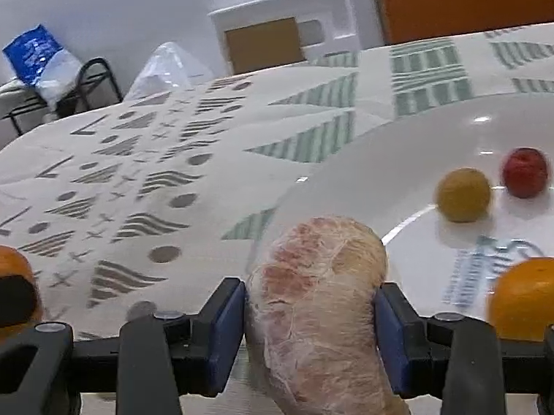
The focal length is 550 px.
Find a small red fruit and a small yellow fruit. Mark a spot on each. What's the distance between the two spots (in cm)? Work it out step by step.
Small red fruit: pixel (526, 172), depth: about 24.9 cm
Small yellow fruit: pixel (463, 194), depth: about 25.0 cm
Offset in the image plane: about 3.4 cm
Depth offset = 25.0 - 24.9 = 0.1 cm
Straight-line distance = sqrt(offset in the image plane^2 + depth offset^2) = sqrt(3.4^2 + 0.1^2) = 3.4 cm
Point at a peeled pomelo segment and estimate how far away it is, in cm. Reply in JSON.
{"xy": [324, 322], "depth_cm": 11.6}
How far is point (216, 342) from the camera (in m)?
0.097
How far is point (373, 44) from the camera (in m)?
1.745
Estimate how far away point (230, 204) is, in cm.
33.1
